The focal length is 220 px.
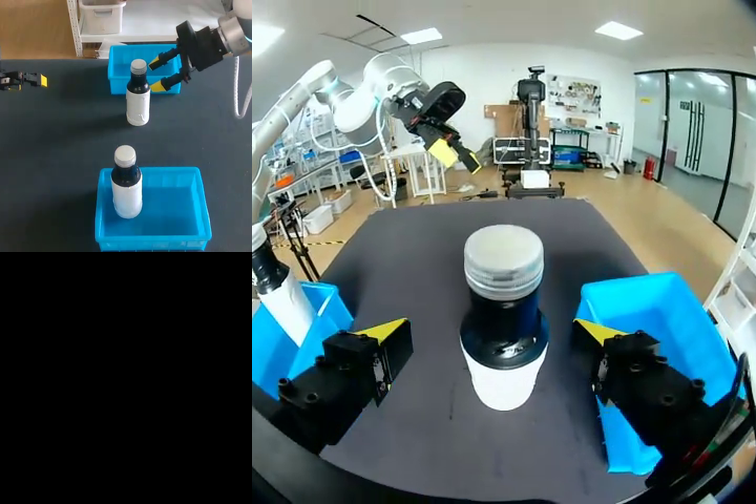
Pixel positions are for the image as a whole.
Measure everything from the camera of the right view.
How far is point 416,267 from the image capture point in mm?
402

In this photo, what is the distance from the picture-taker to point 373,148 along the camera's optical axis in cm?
42.2

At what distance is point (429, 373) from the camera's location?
23.4cm

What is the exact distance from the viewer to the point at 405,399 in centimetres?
20.0

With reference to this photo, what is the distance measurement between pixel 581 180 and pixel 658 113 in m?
2.446

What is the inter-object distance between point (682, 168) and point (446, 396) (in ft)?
14.598

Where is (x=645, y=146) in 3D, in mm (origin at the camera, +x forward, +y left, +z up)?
(3660, -3040, 2235)

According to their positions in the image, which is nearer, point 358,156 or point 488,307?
point 488,307

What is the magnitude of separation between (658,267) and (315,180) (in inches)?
188.09

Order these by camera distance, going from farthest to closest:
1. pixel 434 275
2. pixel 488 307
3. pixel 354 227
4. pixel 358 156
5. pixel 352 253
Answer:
1. pixel 358 156
2. pixel 354 227
3. pixel 352 253
4. pixel 434 275
5. pixel 488 307

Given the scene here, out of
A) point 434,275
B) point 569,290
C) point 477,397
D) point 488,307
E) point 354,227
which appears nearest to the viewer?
point 488,307

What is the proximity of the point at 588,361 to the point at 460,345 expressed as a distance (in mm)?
223

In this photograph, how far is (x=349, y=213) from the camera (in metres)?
2.394

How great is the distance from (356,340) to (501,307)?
6.9cm

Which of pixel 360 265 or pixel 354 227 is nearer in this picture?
pixel 360 265

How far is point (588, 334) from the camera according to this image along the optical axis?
3.50 inches

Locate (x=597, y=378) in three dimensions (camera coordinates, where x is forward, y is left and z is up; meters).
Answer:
(0.074, -0.038, -0.051)

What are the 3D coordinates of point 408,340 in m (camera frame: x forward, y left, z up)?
(0.098, 0.047, -0.044)

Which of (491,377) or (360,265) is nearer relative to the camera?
(491,377)

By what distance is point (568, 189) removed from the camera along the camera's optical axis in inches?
112.46

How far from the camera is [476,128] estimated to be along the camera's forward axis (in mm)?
3711

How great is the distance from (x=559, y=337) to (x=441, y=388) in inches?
6.53

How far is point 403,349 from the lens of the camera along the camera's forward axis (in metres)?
0.090
